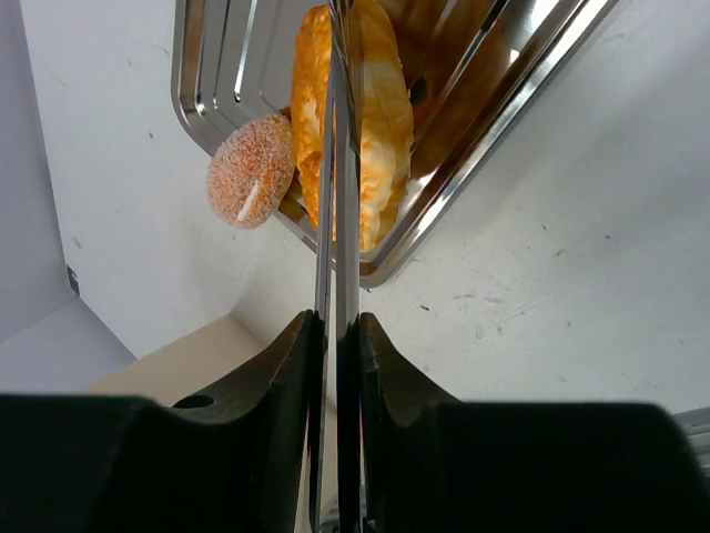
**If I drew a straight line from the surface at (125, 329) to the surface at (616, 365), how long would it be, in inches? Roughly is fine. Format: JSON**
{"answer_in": 37}

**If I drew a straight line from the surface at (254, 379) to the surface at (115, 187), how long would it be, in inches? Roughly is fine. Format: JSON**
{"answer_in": 24}

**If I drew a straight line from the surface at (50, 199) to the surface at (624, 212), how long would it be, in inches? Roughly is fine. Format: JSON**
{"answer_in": 34}

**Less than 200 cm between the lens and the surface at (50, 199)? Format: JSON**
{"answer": true}

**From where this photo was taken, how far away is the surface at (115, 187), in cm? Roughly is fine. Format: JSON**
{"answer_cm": 59}

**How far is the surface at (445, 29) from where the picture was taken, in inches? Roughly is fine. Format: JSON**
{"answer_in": 9}

